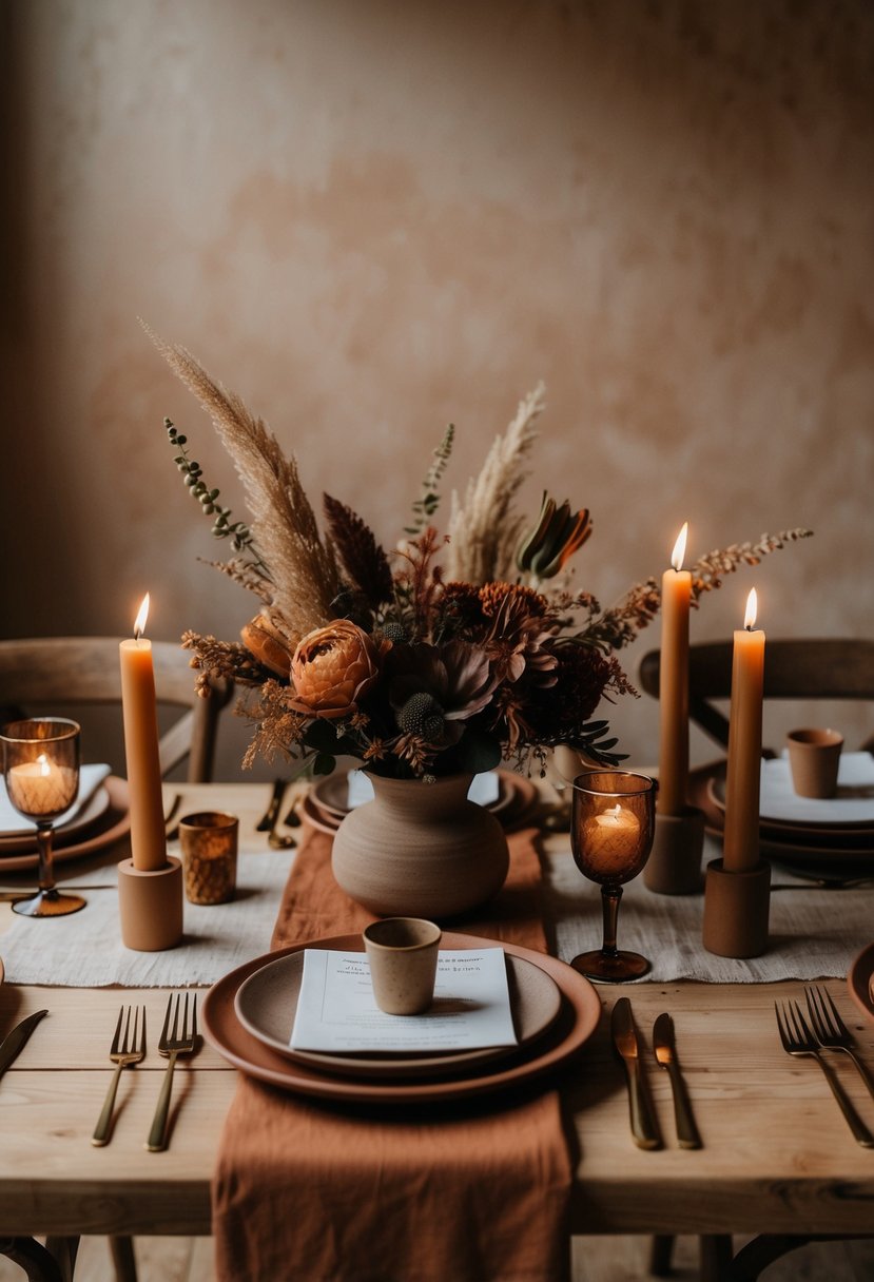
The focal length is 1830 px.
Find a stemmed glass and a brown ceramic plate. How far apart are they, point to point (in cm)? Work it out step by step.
Stemmed glass: pixel (612, 855), depth ≈ 145.1 cm
Brown ceramic plate: pixel (403, 1092), depth ≈ 124.5 cm
Gap across the image ≈ 21.3 cm
Depth gap = 145.1 - 124.5 = 20.6 cm
Distance = √(gap across the image² + depth gap²) = √(21.3² + 20.6²) = 29.6 cm
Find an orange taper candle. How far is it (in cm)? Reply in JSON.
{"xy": [674, 682], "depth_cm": 164.7}
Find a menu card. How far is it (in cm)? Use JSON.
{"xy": [374, 1030], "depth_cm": 130.8}
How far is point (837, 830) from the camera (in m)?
1.71
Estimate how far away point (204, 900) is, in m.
1.63
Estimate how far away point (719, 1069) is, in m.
1.33
